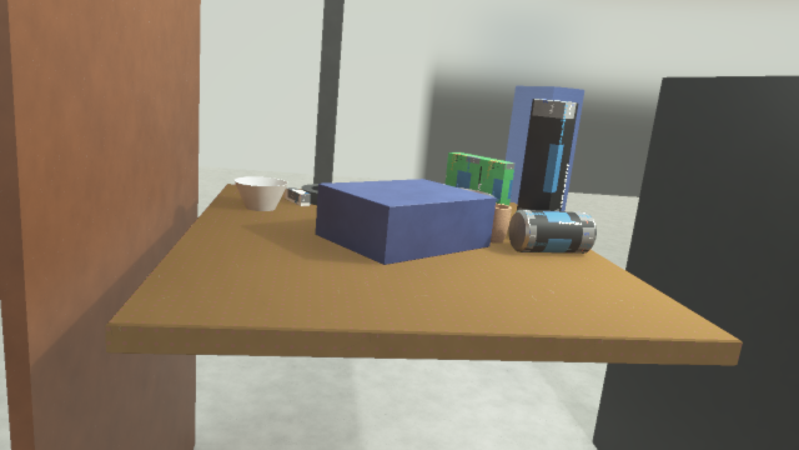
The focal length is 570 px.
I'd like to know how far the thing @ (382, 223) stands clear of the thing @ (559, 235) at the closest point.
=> 3.3 centimetres
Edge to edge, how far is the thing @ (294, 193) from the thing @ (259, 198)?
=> 3.9 centimetres
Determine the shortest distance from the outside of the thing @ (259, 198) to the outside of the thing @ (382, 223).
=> 14.5 centimetres
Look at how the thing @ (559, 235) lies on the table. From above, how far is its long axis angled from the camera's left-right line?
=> 14°
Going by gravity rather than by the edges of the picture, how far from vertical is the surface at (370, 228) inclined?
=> 0°
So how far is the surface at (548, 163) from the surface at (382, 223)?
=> 32.7 centimetres
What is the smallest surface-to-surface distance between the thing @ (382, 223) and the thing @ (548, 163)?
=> 8.3 centimetres
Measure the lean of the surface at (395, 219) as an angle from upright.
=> 0°
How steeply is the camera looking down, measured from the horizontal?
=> 13°
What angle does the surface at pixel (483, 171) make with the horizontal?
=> 90°
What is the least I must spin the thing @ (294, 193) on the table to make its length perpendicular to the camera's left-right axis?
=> 38°
